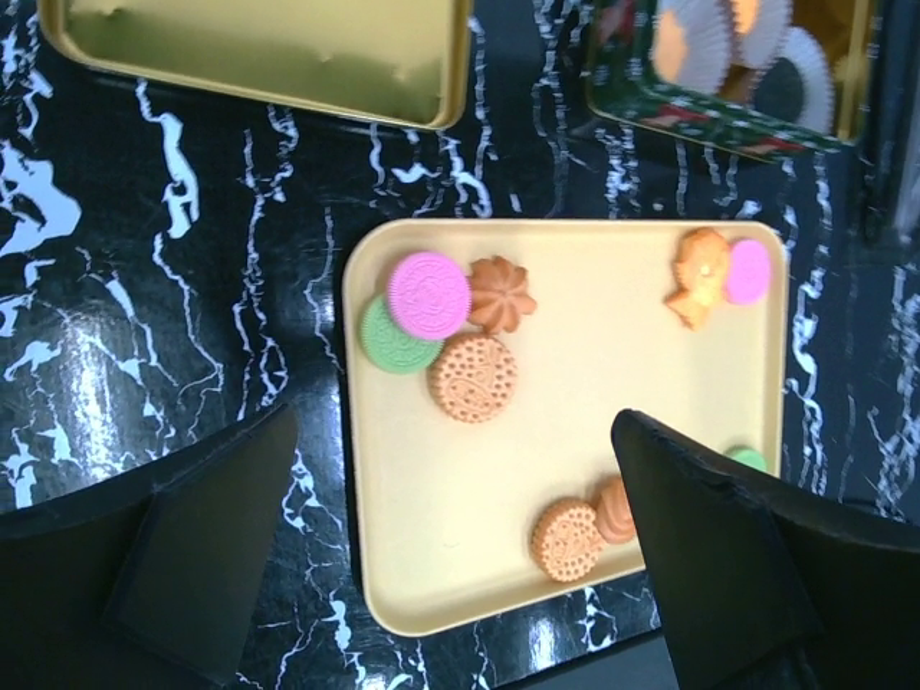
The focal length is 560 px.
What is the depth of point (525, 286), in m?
0.31
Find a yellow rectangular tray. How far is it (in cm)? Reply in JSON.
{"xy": [384, 61], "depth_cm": 27.3}
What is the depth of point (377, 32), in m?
0.27
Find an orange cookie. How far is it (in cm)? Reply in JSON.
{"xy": [475, 373], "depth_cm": 29.8}
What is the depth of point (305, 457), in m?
0.28
